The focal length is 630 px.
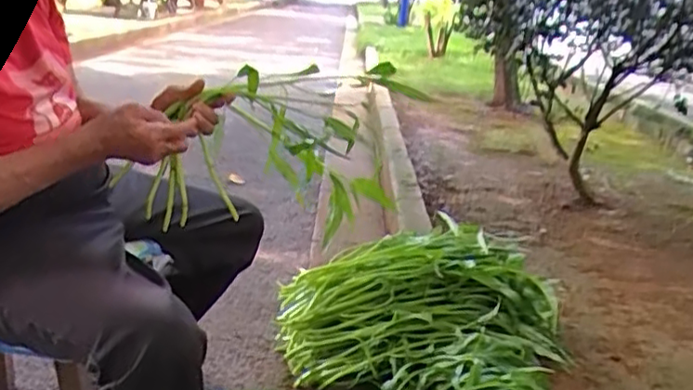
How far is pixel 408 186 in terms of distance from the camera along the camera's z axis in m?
2.045

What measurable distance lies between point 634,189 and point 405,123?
3.524 ft

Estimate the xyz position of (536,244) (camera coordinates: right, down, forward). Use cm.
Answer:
(53.5, 14.0, 178.7)

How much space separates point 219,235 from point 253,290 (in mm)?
507

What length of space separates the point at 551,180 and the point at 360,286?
3.636ft

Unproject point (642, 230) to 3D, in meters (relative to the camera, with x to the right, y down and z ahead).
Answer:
(0.878, 0.106, 1.882)

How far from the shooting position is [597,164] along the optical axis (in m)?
2.068

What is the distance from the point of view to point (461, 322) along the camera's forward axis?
1.170 m

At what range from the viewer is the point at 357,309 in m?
1.219

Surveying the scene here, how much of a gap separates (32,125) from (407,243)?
73.8cm

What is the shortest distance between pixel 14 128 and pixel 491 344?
798mm

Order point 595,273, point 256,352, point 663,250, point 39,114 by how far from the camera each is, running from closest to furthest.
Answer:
point 39,114 → point 256,352 → point 595,273 → point 663,250

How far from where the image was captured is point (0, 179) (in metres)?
0.697

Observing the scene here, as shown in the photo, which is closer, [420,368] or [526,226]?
[420,368]

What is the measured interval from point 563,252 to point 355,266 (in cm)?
78.8

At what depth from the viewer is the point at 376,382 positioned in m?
1.172

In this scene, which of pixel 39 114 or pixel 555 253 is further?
pixel 555 253

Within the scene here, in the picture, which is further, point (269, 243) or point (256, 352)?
point (269, 243)

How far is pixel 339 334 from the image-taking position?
3.981ft

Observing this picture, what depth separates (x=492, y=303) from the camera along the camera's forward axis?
118.2cm

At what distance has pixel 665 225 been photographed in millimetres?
1916

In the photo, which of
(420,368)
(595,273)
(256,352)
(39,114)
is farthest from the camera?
(595,273)

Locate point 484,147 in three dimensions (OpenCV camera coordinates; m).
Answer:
(0.561, -0.194, 2.579)
